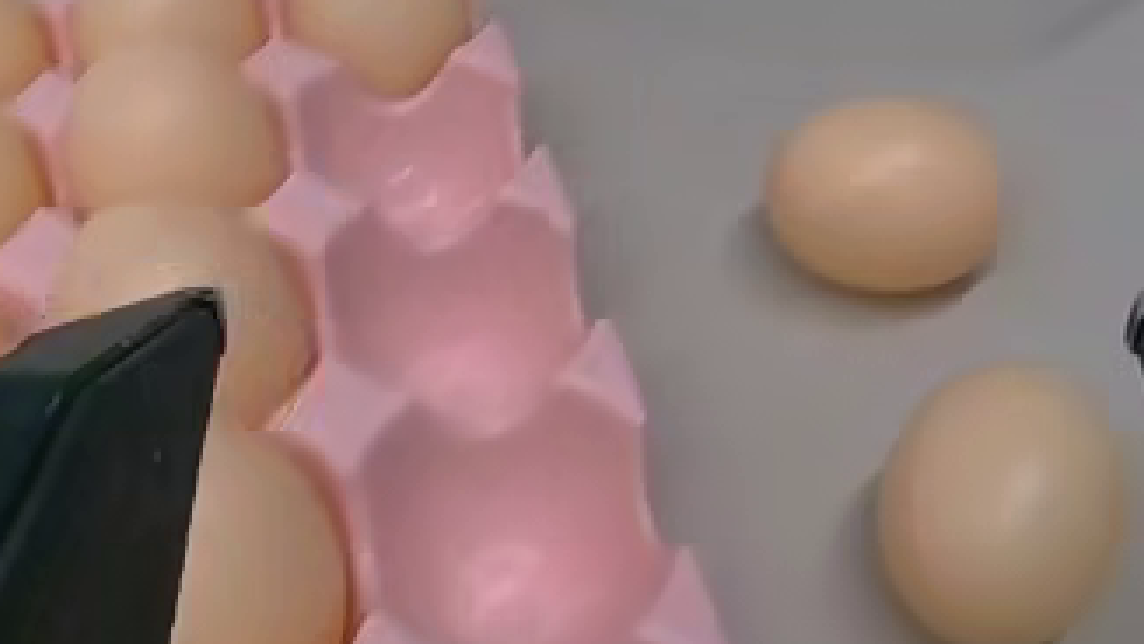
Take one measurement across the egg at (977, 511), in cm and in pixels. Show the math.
Actual size ≈ 3.7 cm
Opposite edges: (876, 511), (1124, 511)
Apparent size = 1124 - 876 = 248 px
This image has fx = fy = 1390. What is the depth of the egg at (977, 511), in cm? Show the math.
Distance = focal length × actual size / apparent size = 1390 × 3.7 / 248 = 20.7 cm
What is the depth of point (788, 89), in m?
0.320
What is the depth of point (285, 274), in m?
0.230
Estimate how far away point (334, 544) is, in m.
0.198
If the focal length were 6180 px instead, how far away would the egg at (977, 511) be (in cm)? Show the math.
Distance = focal length × actual size / apparent size = 6180 × 3.7 / 248 = 92.2 cm
